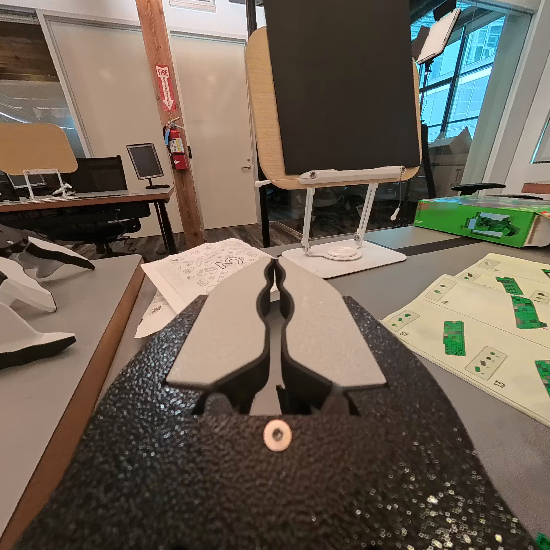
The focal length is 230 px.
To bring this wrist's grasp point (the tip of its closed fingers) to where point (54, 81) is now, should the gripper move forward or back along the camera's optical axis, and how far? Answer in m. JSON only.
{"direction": "forward", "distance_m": 2.507}

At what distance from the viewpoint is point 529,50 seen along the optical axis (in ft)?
9.299

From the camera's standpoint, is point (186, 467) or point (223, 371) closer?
point (186, 467)

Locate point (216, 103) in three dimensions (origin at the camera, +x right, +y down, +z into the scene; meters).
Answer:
(-0.800, -2.358, 3.168)

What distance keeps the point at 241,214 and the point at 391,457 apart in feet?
13.176

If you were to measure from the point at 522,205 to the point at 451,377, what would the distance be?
54.4 cm

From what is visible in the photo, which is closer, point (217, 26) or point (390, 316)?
point (390, 316)

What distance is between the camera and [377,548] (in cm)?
3.7

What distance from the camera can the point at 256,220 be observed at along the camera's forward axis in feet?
13.122

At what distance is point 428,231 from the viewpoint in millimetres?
641

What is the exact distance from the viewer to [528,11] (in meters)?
2.746

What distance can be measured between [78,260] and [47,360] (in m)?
0.237

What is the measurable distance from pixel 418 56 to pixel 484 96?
2501 millimetres

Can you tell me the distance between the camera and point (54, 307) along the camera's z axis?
281mm

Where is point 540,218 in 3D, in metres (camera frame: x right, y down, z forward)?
(0.531, -0.113, 0.461)

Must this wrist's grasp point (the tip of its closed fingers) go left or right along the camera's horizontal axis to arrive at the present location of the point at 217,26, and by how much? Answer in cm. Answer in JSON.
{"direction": "left", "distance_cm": 70.0}

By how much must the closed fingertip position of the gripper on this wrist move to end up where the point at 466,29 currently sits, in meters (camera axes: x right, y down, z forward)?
(2.860, -3.659, 3.298)

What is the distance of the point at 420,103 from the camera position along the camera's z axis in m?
4.176

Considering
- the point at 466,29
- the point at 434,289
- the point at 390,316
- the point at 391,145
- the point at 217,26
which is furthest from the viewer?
the point at 466,29

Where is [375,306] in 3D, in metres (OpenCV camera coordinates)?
(0.138, 0.043, 0.317)

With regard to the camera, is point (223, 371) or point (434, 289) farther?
point (434, 289)

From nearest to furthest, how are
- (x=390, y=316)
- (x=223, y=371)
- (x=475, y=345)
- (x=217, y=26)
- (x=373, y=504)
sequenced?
(x=373, y=504) → (x=223, y=371) → (x=475, y=345) → (x=390, y=316) → (x=217, y=26)

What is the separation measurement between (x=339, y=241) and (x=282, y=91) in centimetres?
33.4

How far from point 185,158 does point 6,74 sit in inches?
97.09

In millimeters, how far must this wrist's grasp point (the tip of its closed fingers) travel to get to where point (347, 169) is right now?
339

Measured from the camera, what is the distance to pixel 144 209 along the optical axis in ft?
4.692

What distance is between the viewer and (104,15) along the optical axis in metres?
2.521
